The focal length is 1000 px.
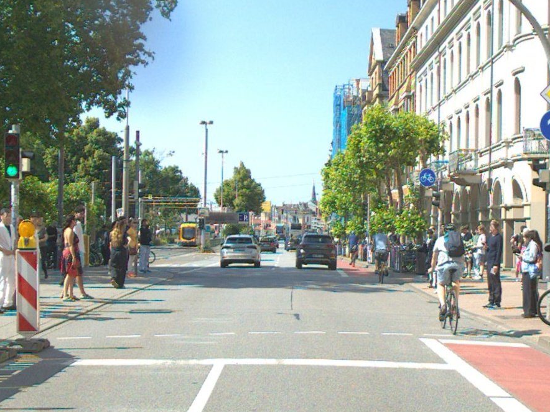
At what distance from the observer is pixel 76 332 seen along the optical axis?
49.6ft

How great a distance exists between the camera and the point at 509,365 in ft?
39.8

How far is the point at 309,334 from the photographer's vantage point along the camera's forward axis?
1465cm

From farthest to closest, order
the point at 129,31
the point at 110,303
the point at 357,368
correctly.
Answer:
1. the point at 129,31
2. the point at 110,303
3. the point at 357,368

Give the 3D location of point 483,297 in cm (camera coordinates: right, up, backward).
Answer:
(513, -216, -2450)

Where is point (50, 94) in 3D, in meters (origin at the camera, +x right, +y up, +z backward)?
(-7.17, 3.40, -32.49)

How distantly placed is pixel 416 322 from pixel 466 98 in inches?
1422

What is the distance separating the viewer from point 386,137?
4461 cm

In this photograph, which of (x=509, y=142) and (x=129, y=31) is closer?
(x=129, y=31)

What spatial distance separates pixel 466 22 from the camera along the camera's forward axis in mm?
52415

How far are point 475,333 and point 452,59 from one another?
43.2m

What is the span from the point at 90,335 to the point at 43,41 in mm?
19296

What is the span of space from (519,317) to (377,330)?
177 inches

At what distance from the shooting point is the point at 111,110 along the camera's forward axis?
3280 centimetres

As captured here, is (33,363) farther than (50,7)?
No

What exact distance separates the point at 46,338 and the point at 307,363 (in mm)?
3857

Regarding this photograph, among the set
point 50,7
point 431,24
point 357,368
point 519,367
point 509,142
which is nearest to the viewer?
point 357,368

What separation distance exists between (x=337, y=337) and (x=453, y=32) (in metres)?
43.9

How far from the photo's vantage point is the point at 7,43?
31849 mm

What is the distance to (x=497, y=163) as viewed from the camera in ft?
145

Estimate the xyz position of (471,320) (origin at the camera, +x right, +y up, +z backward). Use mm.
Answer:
(3679, -2038, -18573)

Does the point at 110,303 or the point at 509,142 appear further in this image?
the point at 509,142

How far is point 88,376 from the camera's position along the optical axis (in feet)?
34.7
